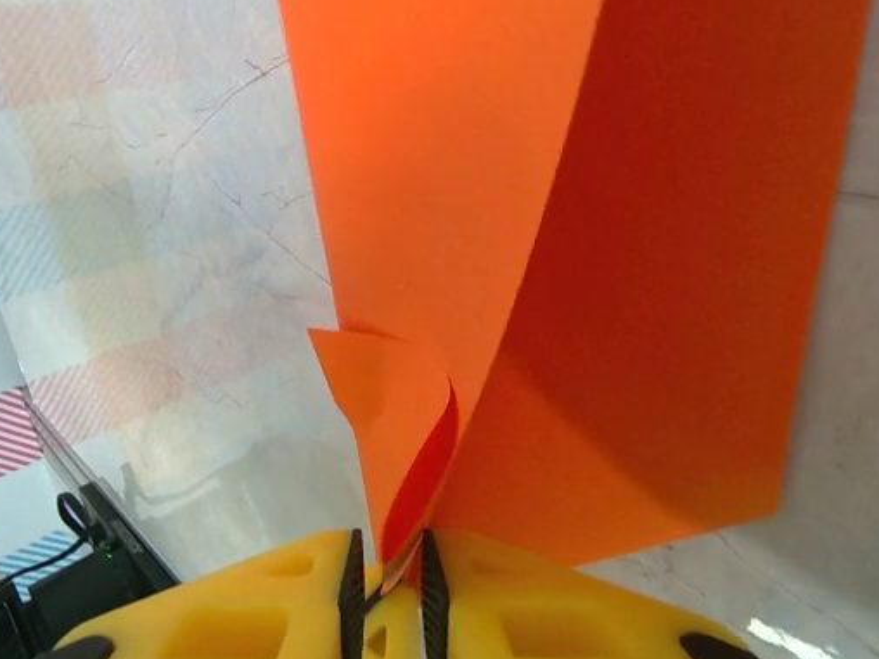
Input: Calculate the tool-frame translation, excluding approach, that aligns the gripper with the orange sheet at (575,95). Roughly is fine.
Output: It's 1 in right and 2 in up.
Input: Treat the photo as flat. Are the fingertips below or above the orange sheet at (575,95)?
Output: The fingertips appear below the orange sheet at (575,95) in the photo.
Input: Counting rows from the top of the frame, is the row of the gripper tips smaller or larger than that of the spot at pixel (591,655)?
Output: The row number is smaller for the gripper tips.
